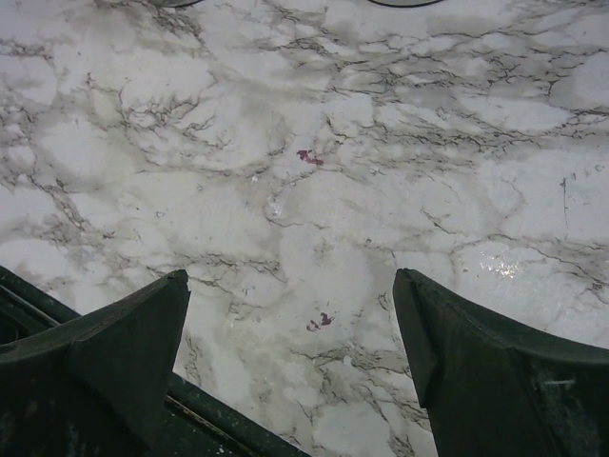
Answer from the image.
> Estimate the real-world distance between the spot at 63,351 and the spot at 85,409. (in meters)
They're about 0.016 m apart.
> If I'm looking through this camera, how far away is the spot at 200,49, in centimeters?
Close to 36.5 cm.
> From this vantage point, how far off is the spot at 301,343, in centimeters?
About 28.4 cm from the camera.
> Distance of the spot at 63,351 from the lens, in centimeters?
Its depth is about 7.5 cm.
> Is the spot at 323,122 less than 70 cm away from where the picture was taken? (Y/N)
Y
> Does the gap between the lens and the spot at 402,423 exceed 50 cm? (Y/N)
N
